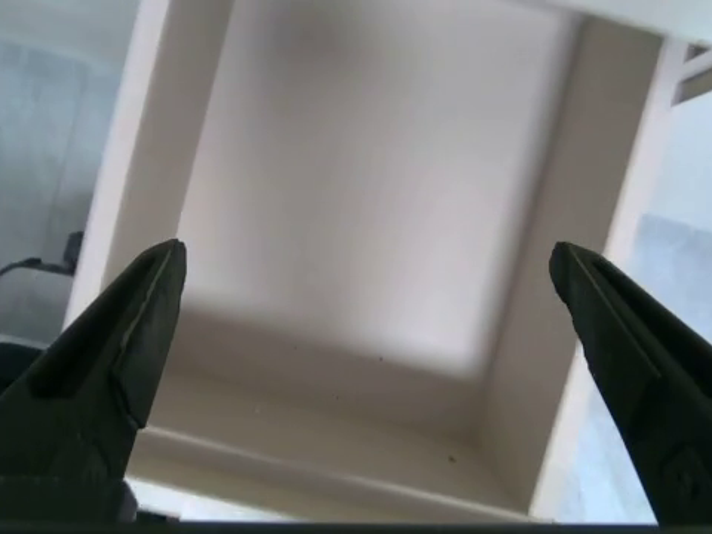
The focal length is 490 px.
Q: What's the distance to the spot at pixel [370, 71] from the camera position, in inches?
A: 18.1 inches
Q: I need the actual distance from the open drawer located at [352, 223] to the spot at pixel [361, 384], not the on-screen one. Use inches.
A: 6.3 inches
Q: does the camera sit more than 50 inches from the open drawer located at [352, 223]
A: no
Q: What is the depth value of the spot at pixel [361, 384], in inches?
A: 19.0 inches
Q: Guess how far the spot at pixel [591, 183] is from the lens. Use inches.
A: 14.7 inches
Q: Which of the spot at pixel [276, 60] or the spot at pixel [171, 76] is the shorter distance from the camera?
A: the spot at pixel [171, 76]
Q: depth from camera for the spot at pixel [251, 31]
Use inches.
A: 17.4 inches
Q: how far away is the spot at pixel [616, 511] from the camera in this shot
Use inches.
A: 32.5 inches
